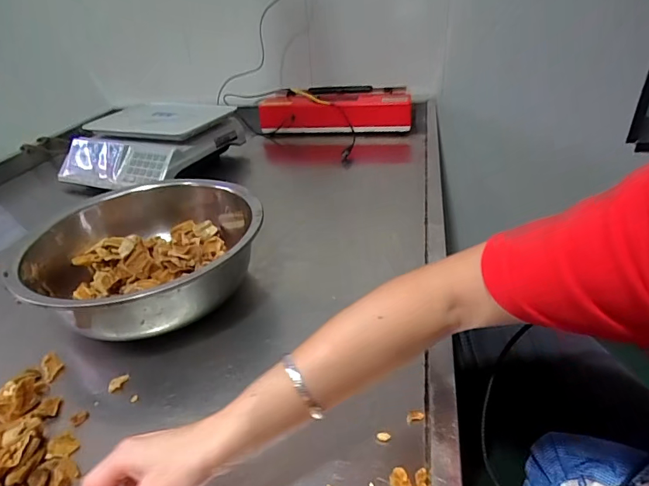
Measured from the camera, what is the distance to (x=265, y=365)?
52.9cm

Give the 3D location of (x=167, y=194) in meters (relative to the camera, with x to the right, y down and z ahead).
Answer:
(-0.275, -0.086, 0.753)

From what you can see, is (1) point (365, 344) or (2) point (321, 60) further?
(2) point (321, 60)

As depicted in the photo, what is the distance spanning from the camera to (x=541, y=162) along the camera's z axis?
47.46 inches

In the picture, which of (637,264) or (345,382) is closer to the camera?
(637,264)

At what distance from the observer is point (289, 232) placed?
0.792 m

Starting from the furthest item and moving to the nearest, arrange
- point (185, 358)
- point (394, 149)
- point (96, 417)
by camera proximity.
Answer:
1. point (394, 149)
2. point (185, 358)
3. point (96, 417)

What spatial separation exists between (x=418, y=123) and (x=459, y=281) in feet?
2.828

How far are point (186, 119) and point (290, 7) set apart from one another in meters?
0.355

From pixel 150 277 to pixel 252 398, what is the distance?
0.356m

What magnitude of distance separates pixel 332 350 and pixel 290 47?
946mm

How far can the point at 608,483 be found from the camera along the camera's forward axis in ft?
1.436

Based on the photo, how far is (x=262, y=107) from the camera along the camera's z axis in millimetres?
1128

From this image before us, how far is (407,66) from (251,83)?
2.176ft

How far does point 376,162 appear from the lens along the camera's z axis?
3.578 feet

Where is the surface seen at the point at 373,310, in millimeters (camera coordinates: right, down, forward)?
(42, 58, 368)

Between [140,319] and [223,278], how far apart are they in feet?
0.363

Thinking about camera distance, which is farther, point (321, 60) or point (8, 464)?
point (321, 60)

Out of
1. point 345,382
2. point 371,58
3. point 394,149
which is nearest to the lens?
point 345,382

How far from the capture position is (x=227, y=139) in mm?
1028

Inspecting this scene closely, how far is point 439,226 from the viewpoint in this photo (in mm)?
662

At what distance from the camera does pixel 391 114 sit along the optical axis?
1.081 meters

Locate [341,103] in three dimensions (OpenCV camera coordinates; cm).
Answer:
(4.3, -35.2, 107.8)
